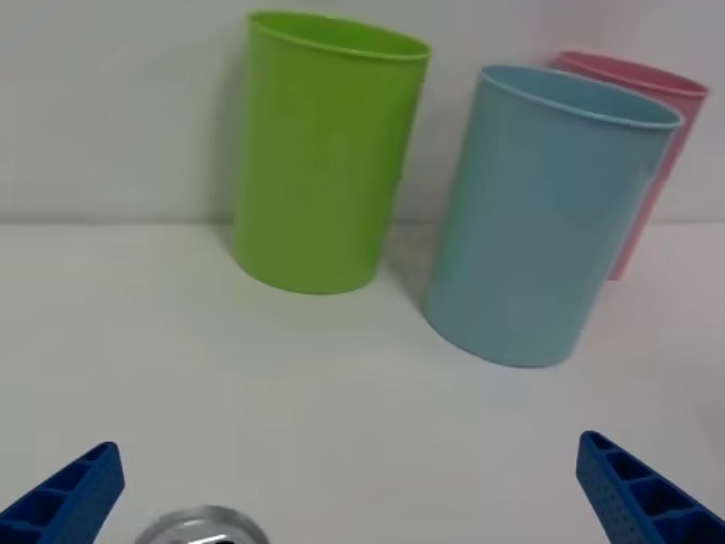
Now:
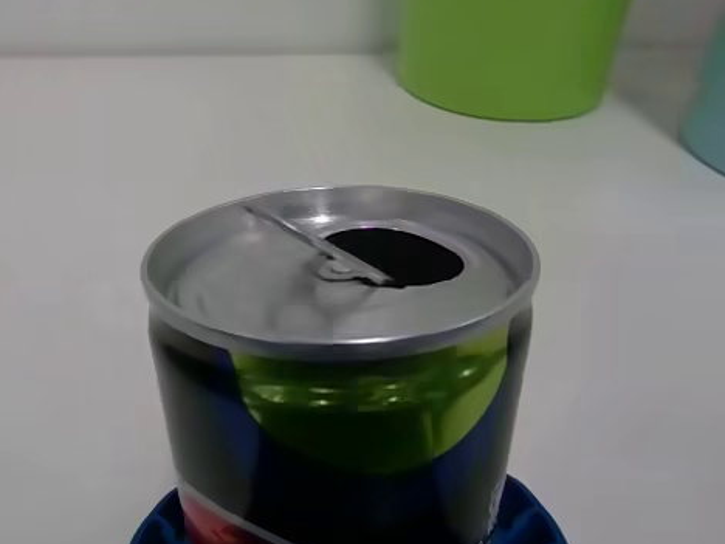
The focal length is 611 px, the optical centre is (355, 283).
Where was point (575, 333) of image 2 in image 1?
[341, 463]
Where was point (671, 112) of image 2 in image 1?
[420, 283]
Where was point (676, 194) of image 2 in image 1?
[412, 355]
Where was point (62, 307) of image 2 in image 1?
[8, 468]
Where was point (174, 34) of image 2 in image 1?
[50, 208]
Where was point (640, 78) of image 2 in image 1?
[404, 251]
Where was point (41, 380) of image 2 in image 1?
hidden
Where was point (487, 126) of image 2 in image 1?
[296, 298]
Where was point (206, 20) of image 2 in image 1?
[79, 198]
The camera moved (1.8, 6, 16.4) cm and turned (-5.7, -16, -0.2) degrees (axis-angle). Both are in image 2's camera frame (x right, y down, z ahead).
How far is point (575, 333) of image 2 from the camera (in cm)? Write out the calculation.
Same point in image 1: (341, 463)
Lens distortion: small
Corrected for the turn = (341, 463) rotated by (5.7, 16, 0.2) degrees = (513, 403)
Shift in y = 403 − 333 = 70 px
Pixels from centre = 403 − 283 = 120 px
Depth = (focal length × move down − pixels from centre × move ahead) ÷ shift = (611 × 6 − 120 × 16.4) ÷ 70 = (3666 − 1968) ÷ 70 = 1698 ÷ 70 = 24.3 cm
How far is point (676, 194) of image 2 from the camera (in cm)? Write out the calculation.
Same point in image 1: (412, 355)
Lens distortion: small
Corrected for the turn = (412, 355) rotated by (5.7, 16, 0.2) degrees = (592, 297)
Shift in y = 297 − 194 = 103 px
Pixels from centre = 297 − 283 = 14 px
Depth = (focal length × move down − pixels from centre × move ahead) ÷ shift = (611 × 6 − 14 × 16.4) ÷ 103 = (3666 − 229.6) ÷ 103 = 3436.4 ÷ 103 = 33.4 cm
